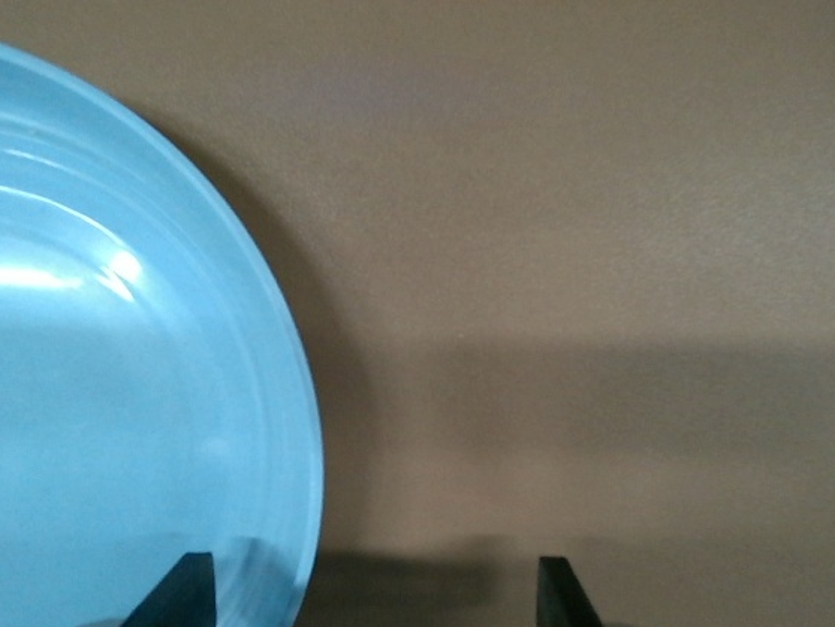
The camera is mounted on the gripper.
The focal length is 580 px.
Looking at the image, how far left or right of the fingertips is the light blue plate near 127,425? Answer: left 0.067 metres
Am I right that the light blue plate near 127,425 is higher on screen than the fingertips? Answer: yes
